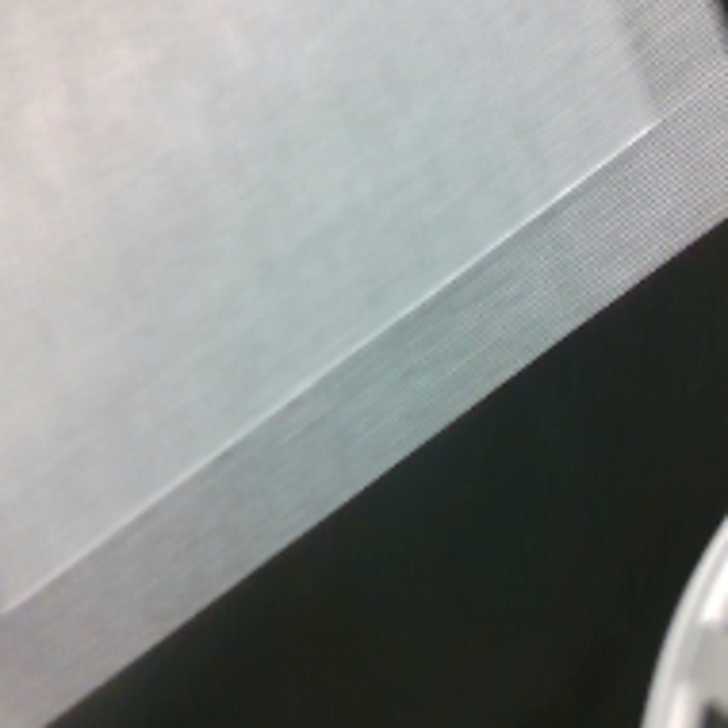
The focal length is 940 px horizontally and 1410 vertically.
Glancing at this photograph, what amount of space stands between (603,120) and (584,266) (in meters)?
0.049

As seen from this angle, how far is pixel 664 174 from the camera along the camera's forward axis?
1.489 feet

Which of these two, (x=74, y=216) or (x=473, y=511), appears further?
(x=74, y=216)

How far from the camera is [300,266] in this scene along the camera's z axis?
0.467 m

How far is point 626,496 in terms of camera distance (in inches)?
17.37

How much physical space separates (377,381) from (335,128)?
8.8cm

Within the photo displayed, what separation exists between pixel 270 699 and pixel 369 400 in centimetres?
10.6

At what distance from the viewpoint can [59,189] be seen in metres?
0.483

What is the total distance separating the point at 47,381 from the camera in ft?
1.555

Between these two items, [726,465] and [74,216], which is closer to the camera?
[726,465]

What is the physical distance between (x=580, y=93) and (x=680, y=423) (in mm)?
117

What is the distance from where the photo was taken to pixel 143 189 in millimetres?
479

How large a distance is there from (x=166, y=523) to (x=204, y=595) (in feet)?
0.100

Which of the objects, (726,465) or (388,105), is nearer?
(726,465)

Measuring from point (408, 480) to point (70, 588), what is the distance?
0.166 m

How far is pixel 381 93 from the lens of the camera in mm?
471

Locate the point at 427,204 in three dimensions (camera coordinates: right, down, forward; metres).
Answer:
(0.031, -0.052, 0.464)

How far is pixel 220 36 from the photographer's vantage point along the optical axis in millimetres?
483

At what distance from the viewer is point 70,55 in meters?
0.489

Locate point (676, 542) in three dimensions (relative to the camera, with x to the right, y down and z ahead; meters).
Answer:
(0.146, 0.056, 0.437)

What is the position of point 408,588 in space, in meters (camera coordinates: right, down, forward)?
(0.021, 0.071, 0.445)
